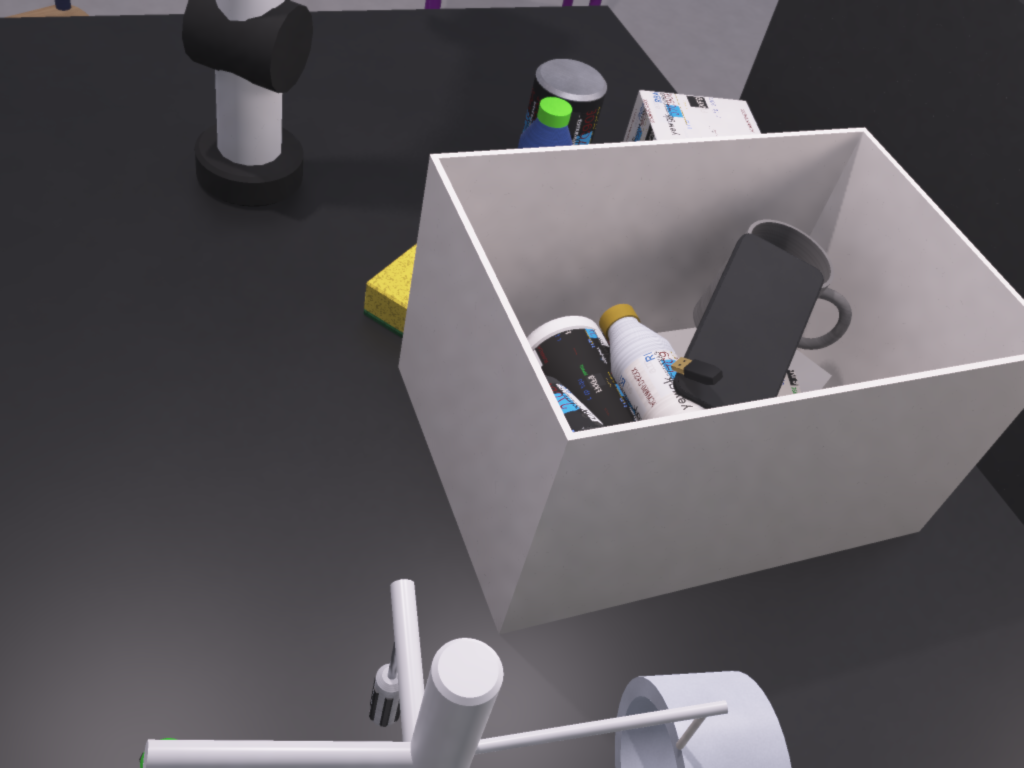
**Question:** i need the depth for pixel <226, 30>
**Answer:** 85.7 cm.

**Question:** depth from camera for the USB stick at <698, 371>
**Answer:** 70.3 cm.

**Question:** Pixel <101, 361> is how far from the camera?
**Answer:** 81.6 cm.

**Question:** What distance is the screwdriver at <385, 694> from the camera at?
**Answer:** 55.1 cm.

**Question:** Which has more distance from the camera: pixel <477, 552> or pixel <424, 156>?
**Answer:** Pixel <424, 156>.

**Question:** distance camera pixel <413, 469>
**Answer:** 80.1 cm.

